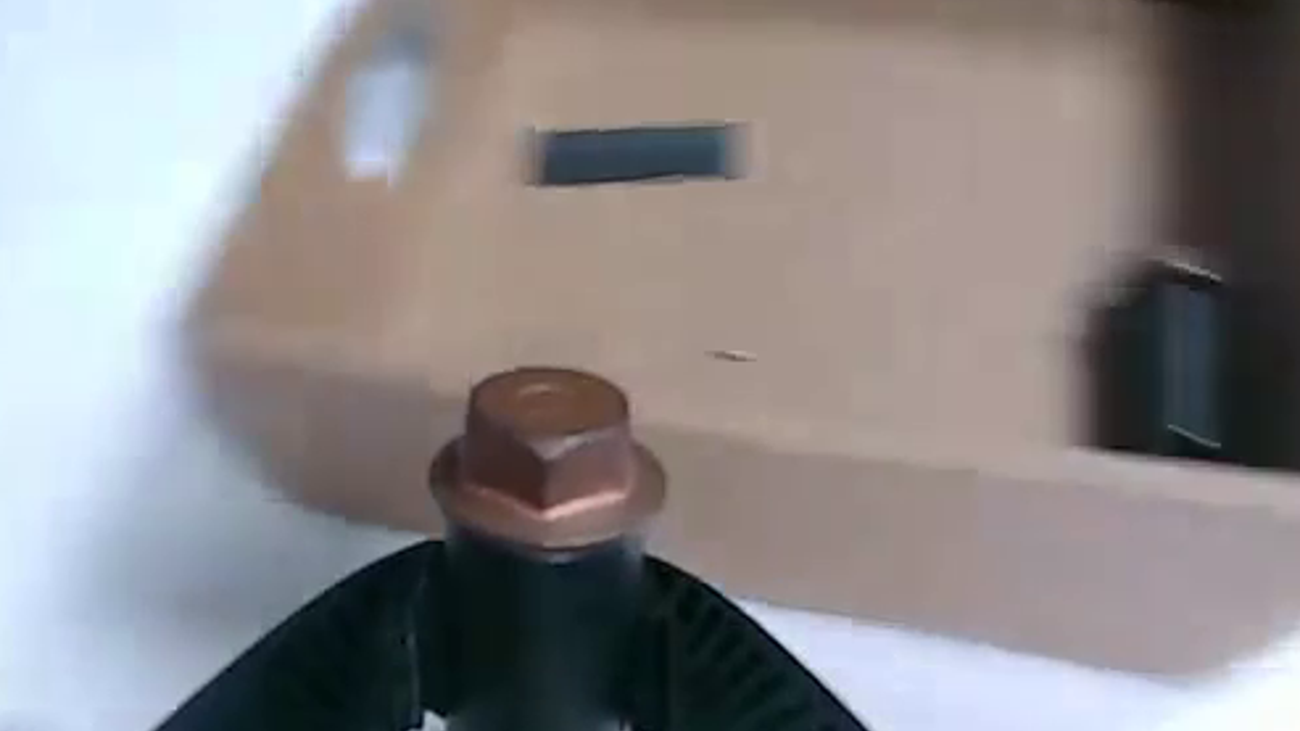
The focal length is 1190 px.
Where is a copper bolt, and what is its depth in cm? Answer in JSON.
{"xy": [547, 468], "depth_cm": 11.2}
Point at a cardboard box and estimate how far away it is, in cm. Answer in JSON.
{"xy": [1016, 32], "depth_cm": 30.4}
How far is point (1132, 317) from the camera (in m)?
0.241
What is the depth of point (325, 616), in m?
0.122
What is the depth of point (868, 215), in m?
0.278
